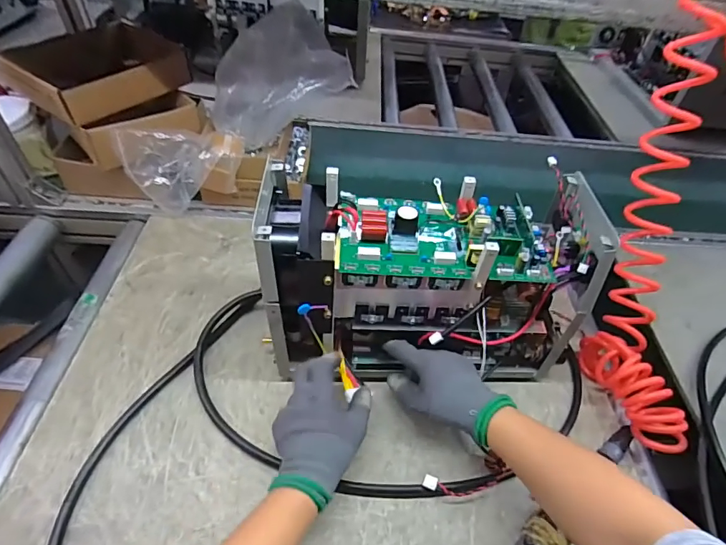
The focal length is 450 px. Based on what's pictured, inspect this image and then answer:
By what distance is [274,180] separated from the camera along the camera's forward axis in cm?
52.1

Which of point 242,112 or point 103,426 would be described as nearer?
point 103,426

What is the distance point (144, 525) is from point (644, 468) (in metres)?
0.578

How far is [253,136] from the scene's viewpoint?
2.640 ft

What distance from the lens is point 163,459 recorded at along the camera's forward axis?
50.3cm

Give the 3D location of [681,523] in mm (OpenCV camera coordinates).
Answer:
(232, 183, 300)

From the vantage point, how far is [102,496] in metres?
0.473

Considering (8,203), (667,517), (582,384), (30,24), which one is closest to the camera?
(667,517)

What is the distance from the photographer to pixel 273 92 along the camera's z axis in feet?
2.534

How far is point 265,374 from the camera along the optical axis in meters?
0.583

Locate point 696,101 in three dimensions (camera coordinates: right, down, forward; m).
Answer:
(0.922, -0.471, 1.182)

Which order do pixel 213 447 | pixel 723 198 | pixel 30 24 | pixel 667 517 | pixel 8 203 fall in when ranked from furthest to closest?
pixel 30 24 → pixel 723 198 → pixel 8 203 → pixel 213 447 → pixel 667 517

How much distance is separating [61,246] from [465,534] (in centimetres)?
82.3

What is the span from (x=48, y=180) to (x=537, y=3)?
2.698 ft

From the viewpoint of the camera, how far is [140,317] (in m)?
0.647

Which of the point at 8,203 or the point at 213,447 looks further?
the point at 8,203

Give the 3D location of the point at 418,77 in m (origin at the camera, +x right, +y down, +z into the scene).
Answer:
(0.211, -0.714, 1.665)

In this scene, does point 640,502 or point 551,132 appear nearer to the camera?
point 640,502

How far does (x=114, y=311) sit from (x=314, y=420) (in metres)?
0.367

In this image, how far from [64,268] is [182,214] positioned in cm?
26.3

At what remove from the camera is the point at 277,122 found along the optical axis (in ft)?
2.674

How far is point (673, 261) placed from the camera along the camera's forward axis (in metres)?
0.763

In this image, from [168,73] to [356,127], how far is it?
0.405m
